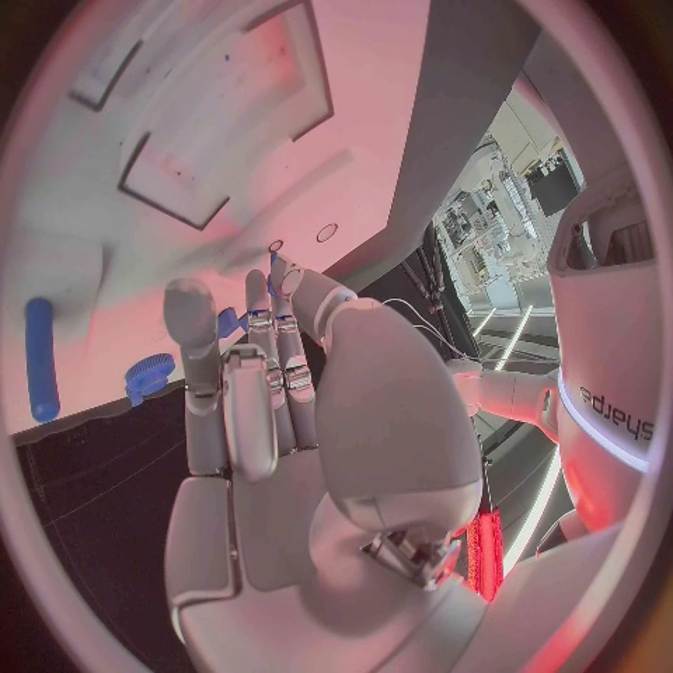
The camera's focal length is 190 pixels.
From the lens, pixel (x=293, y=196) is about 10.4 cm away.
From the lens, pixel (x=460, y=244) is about 294.8 cm away.
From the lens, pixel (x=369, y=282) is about 63.0 cm away.
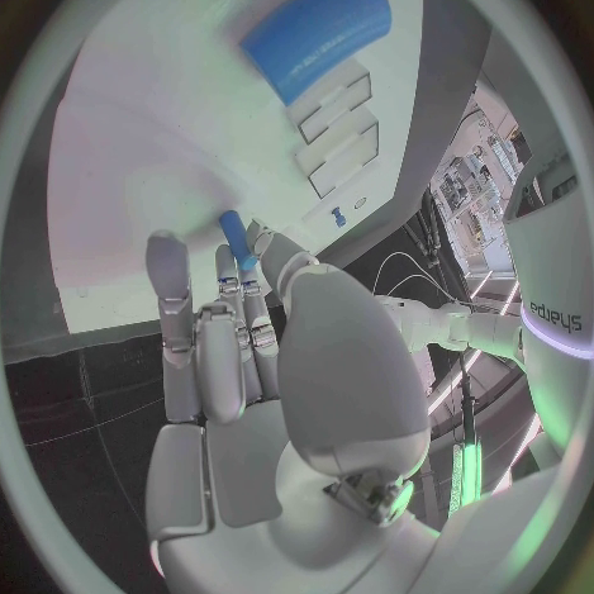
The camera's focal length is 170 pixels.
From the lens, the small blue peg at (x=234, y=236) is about 12.3 cm away.
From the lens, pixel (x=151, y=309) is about 18.4 cm away.
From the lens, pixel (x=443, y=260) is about 111.7 cm away.
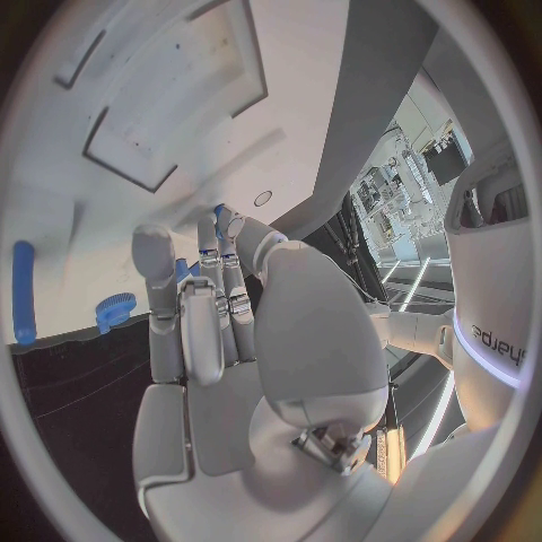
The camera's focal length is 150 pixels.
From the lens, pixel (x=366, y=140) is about 16.7 cm away.
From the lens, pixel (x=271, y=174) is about 13.8 cm away.
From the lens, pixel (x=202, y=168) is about 8.5 cm away.
